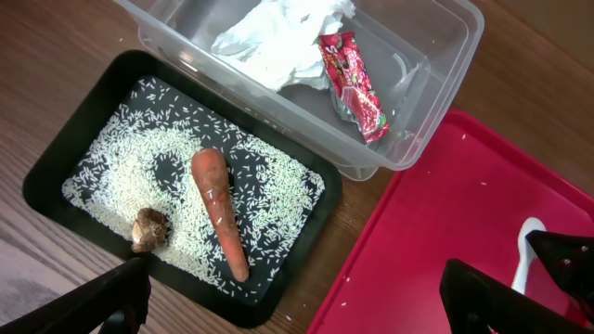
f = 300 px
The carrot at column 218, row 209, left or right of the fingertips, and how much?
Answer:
Left by 81 mm
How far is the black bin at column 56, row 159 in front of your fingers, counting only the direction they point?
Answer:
199 mm
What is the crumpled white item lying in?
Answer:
It is lying in the clear plastic container.
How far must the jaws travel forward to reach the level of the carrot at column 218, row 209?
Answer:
189 mm
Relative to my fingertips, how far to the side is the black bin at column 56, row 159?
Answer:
Left by 240 mm
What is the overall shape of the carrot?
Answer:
Long and tapered
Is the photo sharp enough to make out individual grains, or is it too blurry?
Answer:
It is sharp enough to make out individual grains.
